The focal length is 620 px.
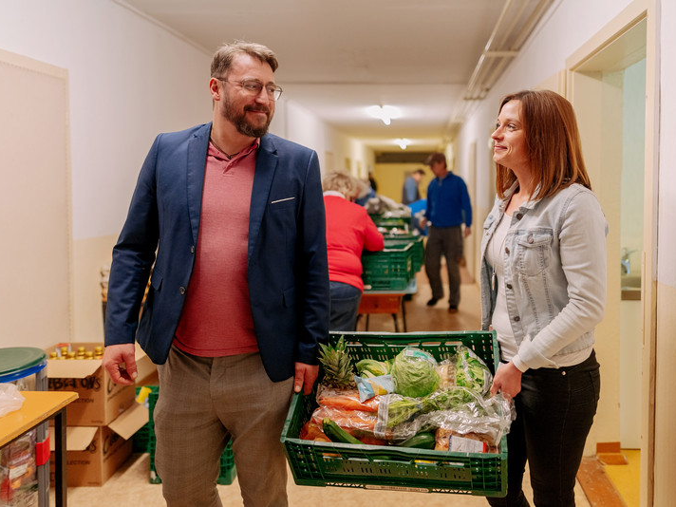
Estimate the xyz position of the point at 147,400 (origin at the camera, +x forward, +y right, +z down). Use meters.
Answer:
(3.17, -0.98, 0.75)

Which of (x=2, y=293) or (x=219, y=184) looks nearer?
(x=219, y=184)

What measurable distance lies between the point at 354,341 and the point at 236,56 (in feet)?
2.85

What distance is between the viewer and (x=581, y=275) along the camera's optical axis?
5.11 feet

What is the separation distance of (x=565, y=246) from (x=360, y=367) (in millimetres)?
630

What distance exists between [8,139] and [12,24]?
0.58m

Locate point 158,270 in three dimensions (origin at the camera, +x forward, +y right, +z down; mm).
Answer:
(1774, -516, 48)

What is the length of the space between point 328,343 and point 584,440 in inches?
29.7

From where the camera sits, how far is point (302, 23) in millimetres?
4948

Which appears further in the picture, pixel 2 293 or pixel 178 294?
pixel 2 293

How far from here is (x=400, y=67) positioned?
22.4 feet

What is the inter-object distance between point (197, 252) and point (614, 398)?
2435 mm

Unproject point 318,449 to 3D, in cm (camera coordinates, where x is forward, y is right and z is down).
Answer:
(142, -4, 45)

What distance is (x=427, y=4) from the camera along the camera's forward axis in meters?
4.41

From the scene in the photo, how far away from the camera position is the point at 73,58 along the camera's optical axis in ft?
11.7

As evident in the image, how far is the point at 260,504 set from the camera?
6.06ft

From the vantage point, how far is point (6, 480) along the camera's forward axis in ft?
6.19

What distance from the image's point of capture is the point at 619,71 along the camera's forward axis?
126 inches

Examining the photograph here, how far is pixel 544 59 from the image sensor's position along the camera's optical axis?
165 inches

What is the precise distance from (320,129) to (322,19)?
23.8 ft

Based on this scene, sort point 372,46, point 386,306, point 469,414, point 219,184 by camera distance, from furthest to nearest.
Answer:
point 372,46 → point 386,306 → point 219,184 → point 469,414

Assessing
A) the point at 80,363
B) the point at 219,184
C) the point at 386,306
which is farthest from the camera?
the point at 386,306

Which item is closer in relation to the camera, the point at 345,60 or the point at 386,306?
the point at 386,306
